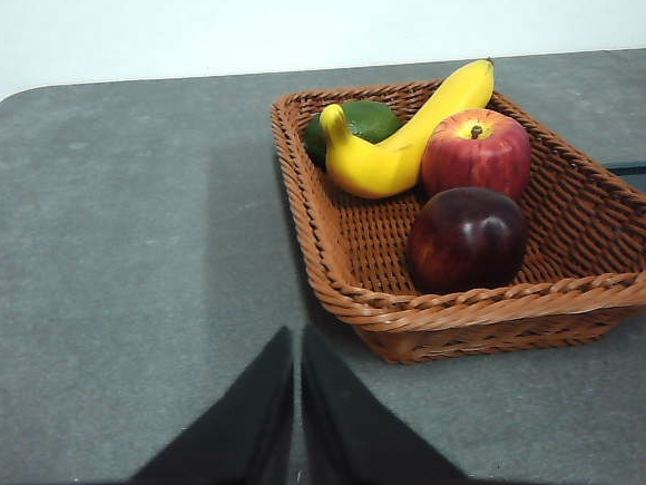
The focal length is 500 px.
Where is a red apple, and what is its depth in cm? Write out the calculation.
Pixel: (476, 152)
Opposite edges: (426, 150), (531, 156)
Size in pixels = √((531 − 426)² + (156 − 150)²) = 105 px
Actual size ≈ 6.7 cm
Depth = focal length × actual size / size in pixels = 500 × 6.7 / 105 = 31.9 cm
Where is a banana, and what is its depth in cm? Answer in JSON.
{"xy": [405, 136], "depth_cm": 37.7}
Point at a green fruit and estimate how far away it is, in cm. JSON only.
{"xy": [361, 120], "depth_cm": 39.6}
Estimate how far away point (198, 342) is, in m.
0.284
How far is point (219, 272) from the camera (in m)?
0.335
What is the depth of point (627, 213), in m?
0.281
